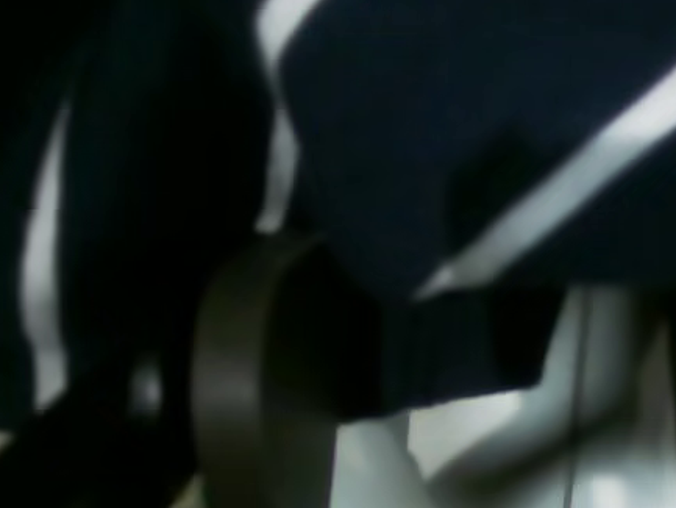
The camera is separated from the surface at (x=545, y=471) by 123 mm.
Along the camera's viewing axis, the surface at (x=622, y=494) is 120 mm out.
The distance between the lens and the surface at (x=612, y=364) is 116 mm.
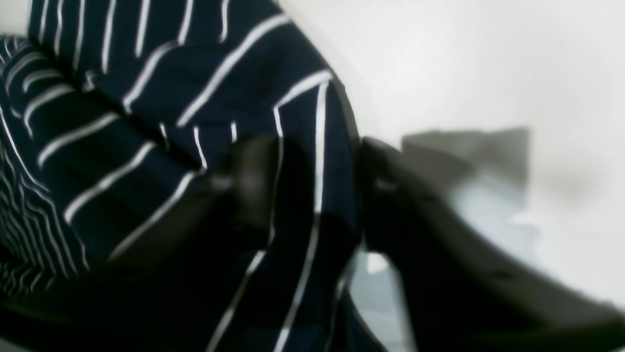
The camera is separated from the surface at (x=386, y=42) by 101 mm.
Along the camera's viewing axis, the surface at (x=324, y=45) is 108 mm out.
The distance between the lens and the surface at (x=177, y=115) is 135 mm.
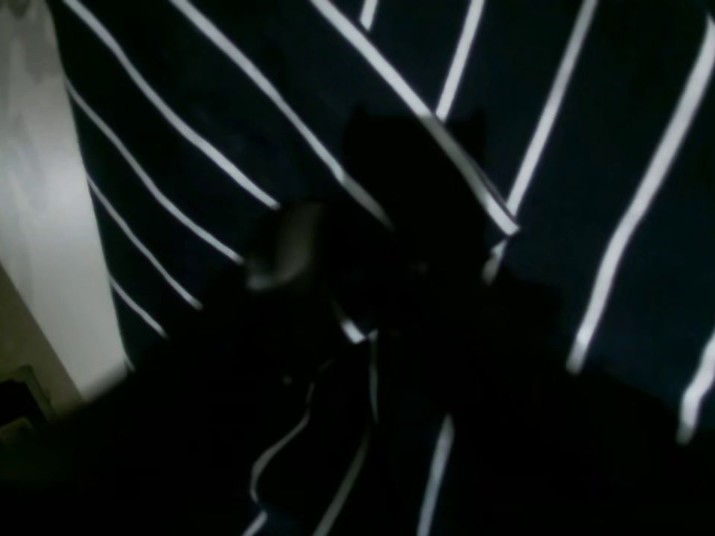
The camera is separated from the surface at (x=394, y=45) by 113 mm.
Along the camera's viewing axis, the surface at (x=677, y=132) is 97 mm out.
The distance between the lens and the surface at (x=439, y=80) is 111 mm.
